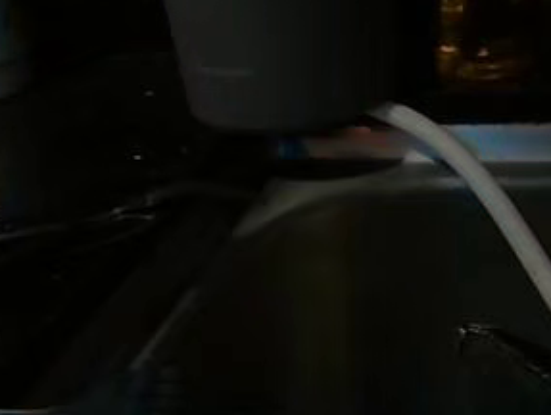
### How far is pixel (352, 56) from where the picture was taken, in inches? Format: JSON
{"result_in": 13.8}

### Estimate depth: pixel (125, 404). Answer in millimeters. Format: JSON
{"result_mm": 254}

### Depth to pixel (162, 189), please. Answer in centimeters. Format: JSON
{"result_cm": 32.3}

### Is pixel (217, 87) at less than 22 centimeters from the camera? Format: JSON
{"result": false}

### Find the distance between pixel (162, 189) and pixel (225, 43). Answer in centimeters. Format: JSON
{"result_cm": 7.4}

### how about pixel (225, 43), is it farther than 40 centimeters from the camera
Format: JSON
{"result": false}

